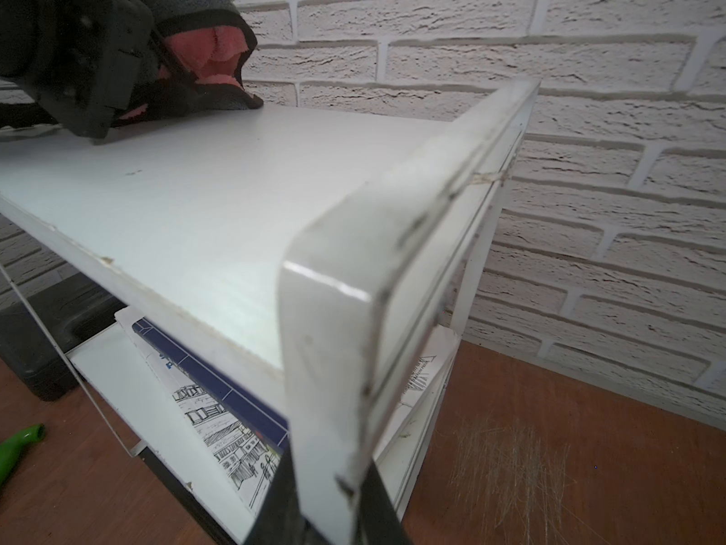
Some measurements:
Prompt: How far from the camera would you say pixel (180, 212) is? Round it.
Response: approx. 10 centimetres

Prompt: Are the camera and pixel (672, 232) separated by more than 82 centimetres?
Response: no

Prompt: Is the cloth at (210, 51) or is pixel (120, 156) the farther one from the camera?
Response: the cloth at (210, 51)

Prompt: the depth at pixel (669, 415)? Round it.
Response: approx. 45 centimetres

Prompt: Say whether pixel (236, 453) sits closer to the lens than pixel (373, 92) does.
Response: yes

